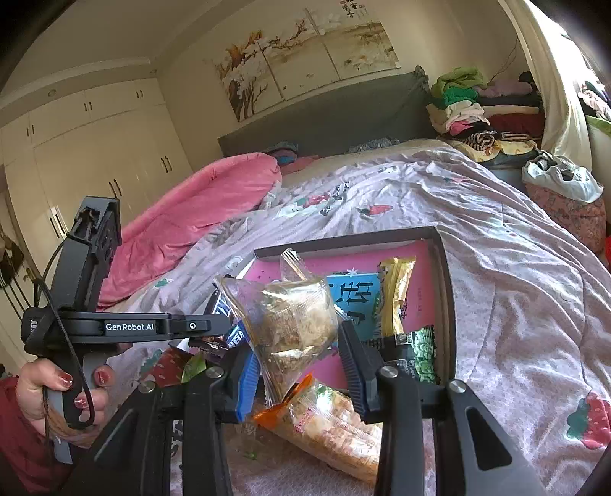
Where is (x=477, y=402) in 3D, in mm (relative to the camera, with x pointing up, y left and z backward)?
(-46, -58, -52)

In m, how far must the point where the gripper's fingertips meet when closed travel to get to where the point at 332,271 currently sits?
0.20

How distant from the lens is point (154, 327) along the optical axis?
4.91 inches

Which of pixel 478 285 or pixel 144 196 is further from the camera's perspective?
pixel 144 196

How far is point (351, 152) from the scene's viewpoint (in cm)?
168.0

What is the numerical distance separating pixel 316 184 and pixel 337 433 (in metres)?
0.83

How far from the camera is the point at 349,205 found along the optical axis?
0.52m

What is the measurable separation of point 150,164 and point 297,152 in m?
1.78

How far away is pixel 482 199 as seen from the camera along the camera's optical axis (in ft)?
1.12

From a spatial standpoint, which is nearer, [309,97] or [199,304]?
[199,304]

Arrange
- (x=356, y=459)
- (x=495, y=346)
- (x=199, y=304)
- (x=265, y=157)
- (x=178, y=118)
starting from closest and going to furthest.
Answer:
(x=356, y=459), (x=495, y=346), (x=199, y=304), (x=265, y=157), (x=178, y=118)

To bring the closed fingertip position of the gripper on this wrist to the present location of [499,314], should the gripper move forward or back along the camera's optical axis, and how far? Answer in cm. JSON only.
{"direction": "forward", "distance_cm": 2.8}

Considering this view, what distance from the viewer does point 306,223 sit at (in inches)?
20.52

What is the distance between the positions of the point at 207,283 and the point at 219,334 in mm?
227

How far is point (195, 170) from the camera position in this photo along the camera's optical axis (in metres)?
2.71

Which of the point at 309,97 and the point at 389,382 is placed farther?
the point at 309,97

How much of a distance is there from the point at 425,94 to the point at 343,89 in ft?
2.35

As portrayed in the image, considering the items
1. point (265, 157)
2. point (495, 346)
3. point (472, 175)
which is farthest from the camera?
point (265, 157)

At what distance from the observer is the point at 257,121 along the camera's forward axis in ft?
6.69

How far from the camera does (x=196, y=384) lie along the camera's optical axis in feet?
0.23

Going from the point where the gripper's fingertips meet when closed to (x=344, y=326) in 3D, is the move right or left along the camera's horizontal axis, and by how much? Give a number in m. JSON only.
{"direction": "right", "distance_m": 0.019}

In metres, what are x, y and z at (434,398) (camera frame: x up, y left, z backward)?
(-0.046, -0.045, -0.062)

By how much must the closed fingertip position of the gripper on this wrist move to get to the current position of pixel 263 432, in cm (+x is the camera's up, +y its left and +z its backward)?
(-9.0, 3.1, -1.6)

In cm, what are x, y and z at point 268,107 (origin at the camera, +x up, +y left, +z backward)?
(166.5, 35.8, -201.7)

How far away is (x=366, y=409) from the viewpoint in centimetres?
6.4

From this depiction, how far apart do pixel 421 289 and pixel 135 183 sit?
2845mm

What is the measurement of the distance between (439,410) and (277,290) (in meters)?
0.09
